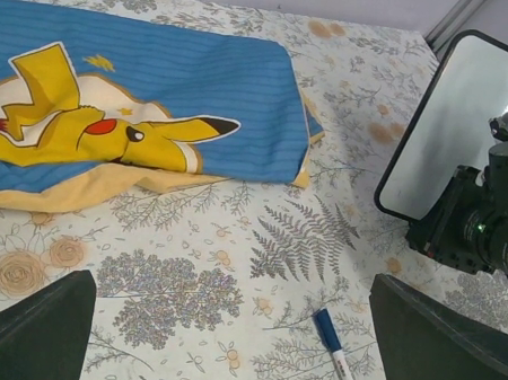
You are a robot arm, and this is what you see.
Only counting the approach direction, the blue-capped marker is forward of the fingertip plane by 0.134 m.
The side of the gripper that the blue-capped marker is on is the right.
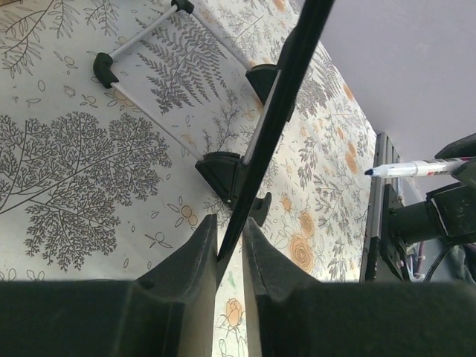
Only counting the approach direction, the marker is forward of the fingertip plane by 0.049 m.
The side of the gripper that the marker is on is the right.
